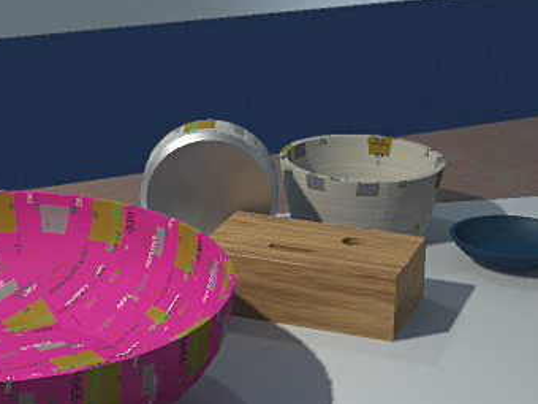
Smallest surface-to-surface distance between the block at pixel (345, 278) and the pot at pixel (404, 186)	46 millimeters
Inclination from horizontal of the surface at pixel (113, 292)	43°
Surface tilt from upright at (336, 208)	12°
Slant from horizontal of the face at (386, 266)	0°
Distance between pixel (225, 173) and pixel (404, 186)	116 millimeters
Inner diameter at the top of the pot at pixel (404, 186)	99 millimeters
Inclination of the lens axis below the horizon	19°
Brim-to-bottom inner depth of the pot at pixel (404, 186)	42 millimeters
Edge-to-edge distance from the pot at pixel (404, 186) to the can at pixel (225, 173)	17 millimeters
